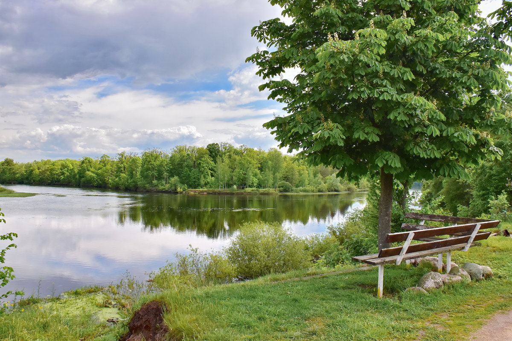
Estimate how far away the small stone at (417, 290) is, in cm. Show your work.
Opposite edges: (405, 290), (427, 292)
Physical size ≈ 38.4 cm
Size in pixels = √((427 − 405)² + (292 − 290)²) = 22 px
Focal length ≈ 320 px
Depth = focal length × physical size ÷ size in pixels = 320 × 38.4 ÷ 22 = 558.5 cm
